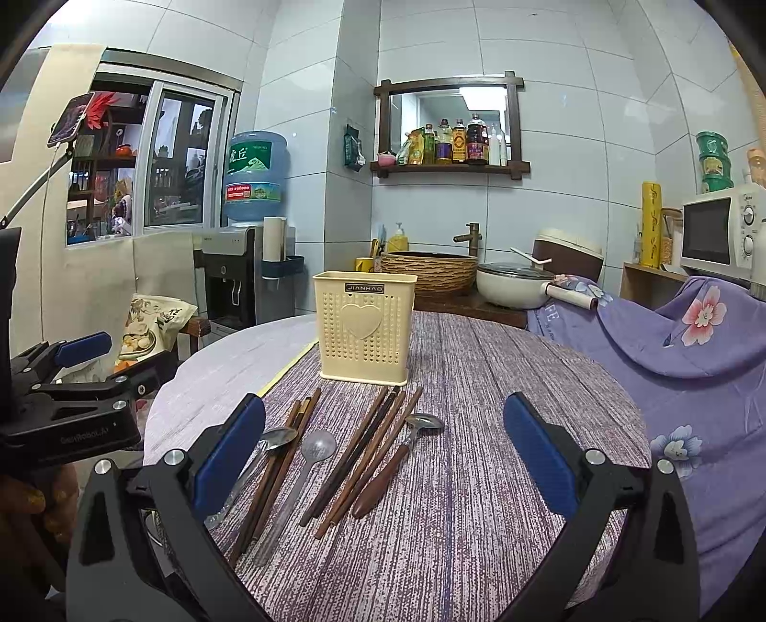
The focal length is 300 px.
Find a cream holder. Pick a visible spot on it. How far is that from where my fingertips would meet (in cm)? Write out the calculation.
Where the fingertips would meet: at (384, 389), depth ≈ 12.9 cm
Cream holder: at (365, 328), depth ≈ 40.6 cm
Ahead = object depth - fingertip depth = 40.6 - 12.9 = 27.7 cm
Right of the fingertips ≈ -2.4 cm
Down from the fingertips ≈ -0.9 cm
Total distance = √(ahead² + right² + down²) = √(27.7² + (-2.4)² + (-0.9)²) = 27.8 cm
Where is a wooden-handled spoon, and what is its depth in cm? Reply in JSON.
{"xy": [398, 460], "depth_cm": 25.3}
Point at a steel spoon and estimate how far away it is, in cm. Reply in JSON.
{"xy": [277, 436], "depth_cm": 27.2}
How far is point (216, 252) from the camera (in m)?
1.061
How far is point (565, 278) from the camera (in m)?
0.877
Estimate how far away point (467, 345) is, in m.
0.586
